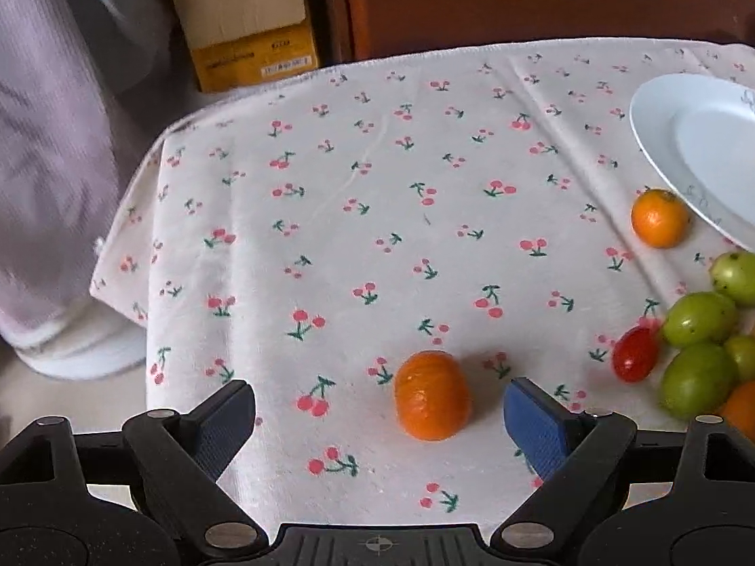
Question: Would you say the small orange at (431,386) is wider than 6cm?
Answer: No.

Question: What distance separates the cherry-print cloth at (325,227) from the camera? Answer in a sentence.
Answer: Measured from the camera, the cherry-print cloth at (325,227) is 25.8cm away.

Question: dist the small orange at (431,386) to the cherry-print cloth at (325,227)? Answer in a sentence.
Answer: A straight line from the small orange at (431,386) to the cherry-print cloth at (325,227) would be 11.7cm long.

